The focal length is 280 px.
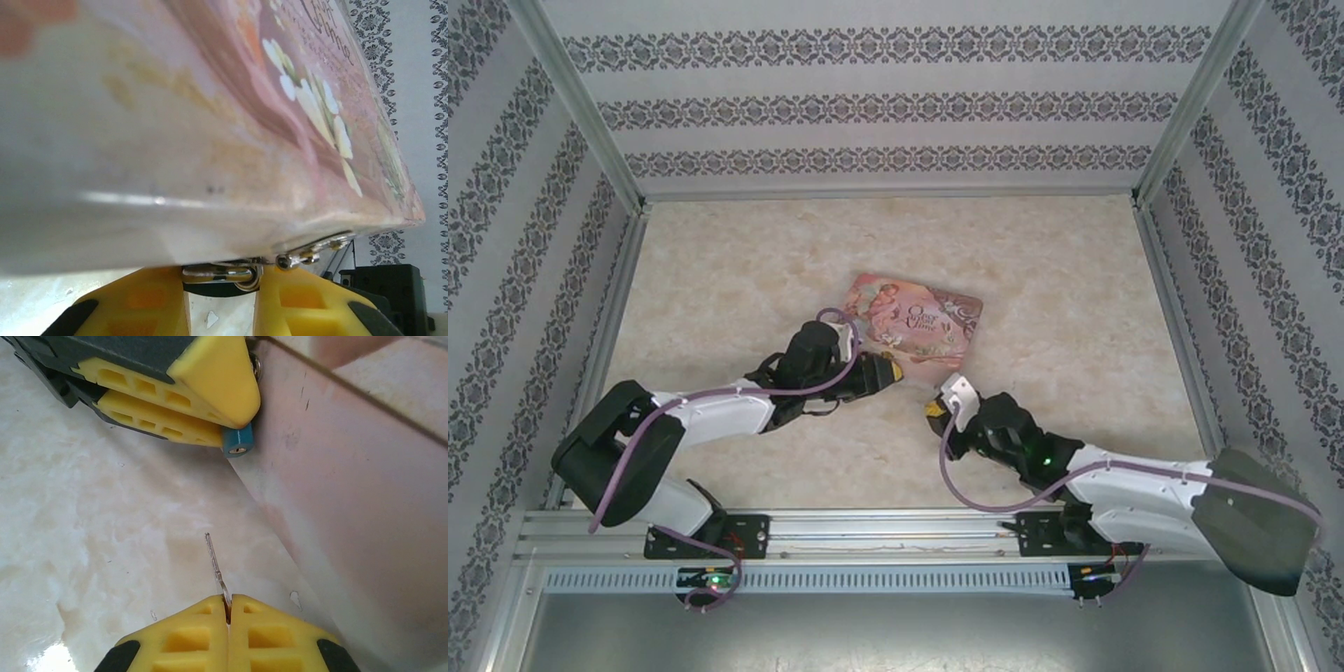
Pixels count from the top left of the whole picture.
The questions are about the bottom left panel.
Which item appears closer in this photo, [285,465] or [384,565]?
[384,565]

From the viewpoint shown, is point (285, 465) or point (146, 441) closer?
point (285, 465)

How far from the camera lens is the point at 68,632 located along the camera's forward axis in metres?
0.160

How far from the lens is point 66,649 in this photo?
0.506 ft

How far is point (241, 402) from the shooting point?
10.5cm

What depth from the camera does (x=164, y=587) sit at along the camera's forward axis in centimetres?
17.4

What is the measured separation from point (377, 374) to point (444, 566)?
50 millimetres

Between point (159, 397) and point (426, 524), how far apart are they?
0.091 meters

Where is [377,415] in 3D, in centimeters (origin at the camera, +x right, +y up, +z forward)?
(4.0, 2.4, 7.2)

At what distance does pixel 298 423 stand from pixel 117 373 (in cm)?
6.7

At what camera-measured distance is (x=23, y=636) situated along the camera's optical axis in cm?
16.0

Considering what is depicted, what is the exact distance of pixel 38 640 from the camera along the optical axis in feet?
0.518

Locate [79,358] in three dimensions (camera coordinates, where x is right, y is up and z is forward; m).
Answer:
(-0.046, 0.047, 0.086)

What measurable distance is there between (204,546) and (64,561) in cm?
9.7

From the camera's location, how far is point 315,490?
0.102 m

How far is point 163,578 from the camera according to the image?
0.177 meters

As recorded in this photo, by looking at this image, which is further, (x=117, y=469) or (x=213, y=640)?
(x=117, y=469)
